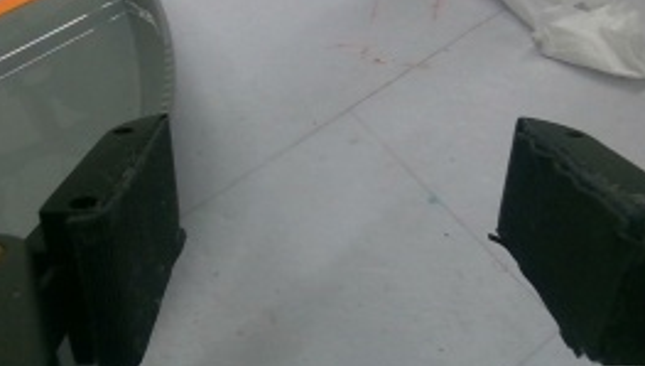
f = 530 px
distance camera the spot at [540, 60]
19.0 centimeters

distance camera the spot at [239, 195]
16.7 centimeters

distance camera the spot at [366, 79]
18.8 centimeters

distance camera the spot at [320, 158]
17.3 centimeters

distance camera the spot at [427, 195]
16.5 centimeters

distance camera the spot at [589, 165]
8.7 centimeters

